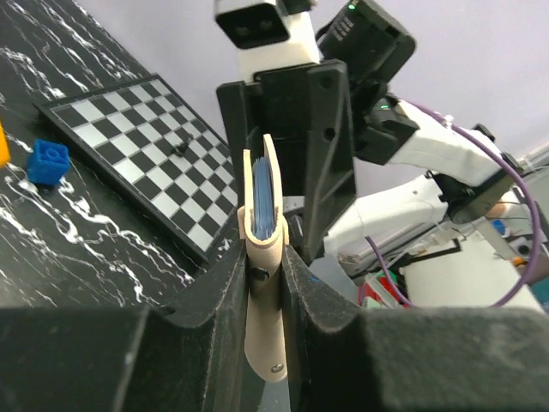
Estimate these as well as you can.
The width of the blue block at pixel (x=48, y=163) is 4 centimetres.
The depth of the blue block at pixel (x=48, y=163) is 38 centimetres.
